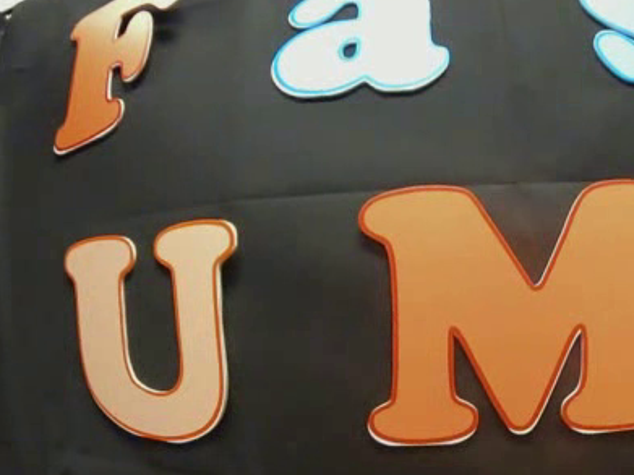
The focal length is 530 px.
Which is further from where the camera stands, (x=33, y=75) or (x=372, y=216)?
(x=33, y=75)

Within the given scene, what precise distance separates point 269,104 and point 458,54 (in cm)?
24.1

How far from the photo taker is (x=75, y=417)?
2.179 feet

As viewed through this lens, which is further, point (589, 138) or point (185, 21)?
point (185, 21)

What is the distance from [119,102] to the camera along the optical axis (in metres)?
0.69

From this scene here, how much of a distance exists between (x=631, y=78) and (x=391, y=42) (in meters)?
0.30

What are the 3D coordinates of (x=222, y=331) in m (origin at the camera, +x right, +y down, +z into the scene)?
(-0.114, 0.125, 0.602)

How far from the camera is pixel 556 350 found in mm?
495

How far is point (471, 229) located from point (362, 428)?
0.28 meters

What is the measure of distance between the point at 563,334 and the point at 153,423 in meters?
0.53

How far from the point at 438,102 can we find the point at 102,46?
521 mm

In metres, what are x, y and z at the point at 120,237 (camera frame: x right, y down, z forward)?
(-0.263, -0.004, 0.660)

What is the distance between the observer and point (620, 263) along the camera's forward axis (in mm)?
491

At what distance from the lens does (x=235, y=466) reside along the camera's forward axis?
1.922 feet

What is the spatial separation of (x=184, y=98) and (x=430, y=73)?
32.1cm

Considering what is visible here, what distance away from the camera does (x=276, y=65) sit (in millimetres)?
632

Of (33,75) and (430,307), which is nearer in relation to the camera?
(430,307)

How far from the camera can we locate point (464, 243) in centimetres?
53.6

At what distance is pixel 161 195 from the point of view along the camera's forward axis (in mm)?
649

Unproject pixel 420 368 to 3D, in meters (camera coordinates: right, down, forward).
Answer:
(0.109, 0.159, 0.528)

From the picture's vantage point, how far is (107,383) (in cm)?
64.8
